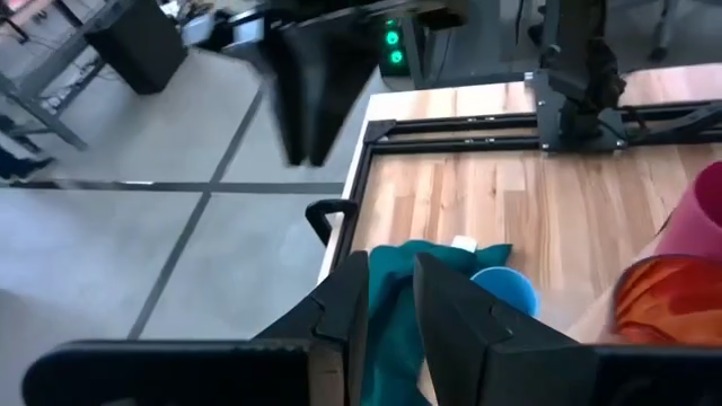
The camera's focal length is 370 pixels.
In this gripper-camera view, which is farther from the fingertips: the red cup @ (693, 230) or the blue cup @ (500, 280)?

blue cup

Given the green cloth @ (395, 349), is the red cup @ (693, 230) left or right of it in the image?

right

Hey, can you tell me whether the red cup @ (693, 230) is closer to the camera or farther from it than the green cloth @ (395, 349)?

closer

